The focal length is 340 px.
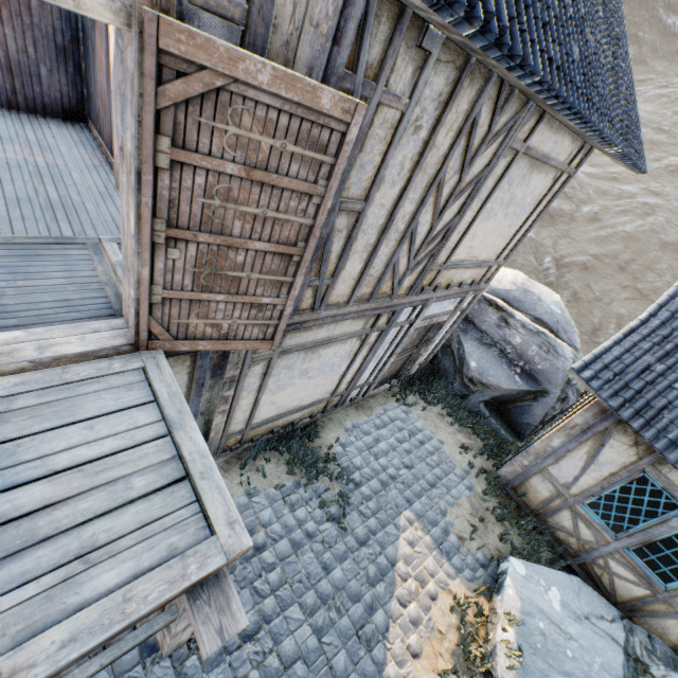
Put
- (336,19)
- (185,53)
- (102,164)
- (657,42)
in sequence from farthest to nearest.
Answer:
(657,42) > (102,164) > (336,19) > (185,53)

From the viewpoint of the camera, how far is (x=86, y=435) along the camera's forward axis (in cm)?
224

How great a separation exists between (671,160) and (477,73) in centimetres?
6309

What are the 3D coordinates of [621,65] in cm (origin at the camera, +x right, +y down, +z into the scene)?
(422, -410, 507)

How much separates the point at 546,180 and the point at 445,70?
348 cm

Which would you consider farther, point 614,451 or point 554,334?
point 554,334

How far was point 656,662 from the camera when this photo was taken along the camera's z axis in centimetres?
538

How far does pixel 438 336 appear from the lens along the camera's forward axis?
7543 mm

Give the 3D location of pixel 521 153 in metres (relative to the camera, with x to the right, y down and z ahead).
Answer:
(2.31, -2.35, 4.28)

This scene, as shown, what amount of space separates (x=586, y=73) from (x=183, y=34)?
4.06 metres

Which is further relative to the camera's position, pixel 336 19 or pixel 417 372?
pixel 417 372

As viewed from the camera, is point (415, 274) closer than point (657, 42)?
Yes

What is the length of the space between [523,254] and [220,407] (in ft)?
102

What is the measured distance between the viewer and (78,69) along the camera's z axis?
528 centimetres

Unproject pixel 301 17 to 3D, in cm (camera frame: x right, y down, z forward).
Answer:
(-22, -185, 196)

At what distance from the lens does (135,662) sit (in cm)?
364

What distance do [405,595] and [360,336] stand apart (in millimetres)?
3970

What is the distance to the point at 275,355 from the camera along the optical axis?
427 centimetres

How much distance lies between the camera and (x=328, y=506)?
5637 mm

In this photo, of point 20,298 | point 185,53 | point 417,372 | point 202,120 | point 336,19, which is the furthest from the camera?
point 417,372

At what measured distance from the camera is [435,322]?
693cm

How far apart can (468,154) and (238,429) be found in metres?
4.75

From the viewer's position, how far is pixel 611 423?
18.5 feet
